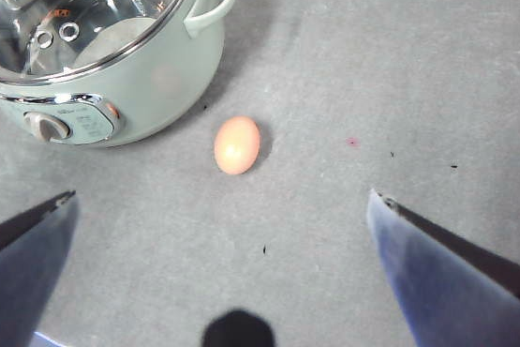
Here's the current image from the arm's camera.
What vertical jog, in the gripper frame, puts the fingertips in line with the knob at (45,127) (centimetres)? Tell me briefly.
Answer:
Move the gripper 6.6cm down.
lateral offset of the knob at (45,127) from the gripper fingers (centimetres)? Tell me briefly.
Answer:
Best guess: 16.2cm to the left.
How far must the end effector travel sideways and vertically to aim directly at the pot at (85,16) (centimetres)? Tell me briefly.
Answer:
About 16.8cm to the left and 0.8cm up.
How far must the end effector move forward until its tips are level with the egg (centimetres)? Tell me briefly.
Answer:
It's 24.0cm.
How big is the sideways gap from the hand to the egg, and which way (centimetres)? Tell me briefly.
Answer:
It's 0.5cm to the right.
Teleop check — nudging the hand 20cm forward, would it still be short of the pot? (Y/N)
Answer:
Y
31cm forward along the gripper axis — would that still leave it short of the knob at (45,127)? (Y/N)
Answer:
N
